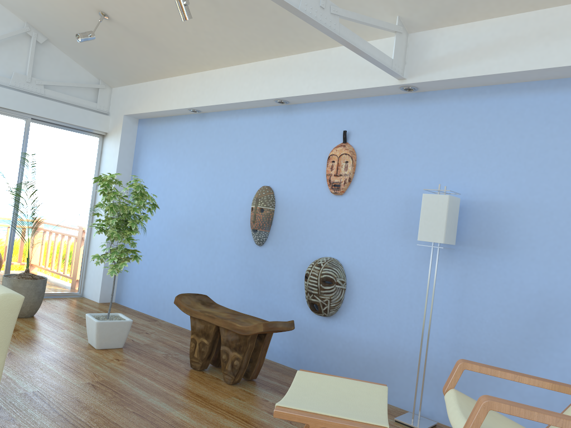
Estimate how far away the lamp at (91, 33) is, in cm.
453.2
